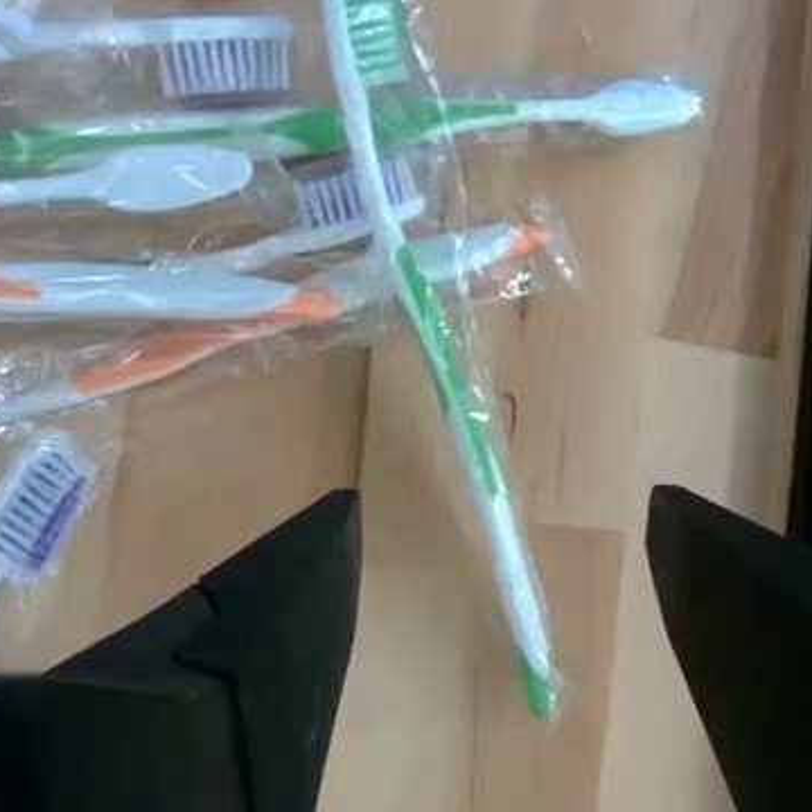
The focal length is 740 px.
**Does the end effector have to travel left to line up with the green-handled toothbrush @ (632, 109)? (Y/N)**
N

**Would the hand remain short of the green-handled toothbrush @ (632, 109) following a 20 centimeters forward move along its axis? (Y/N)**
N

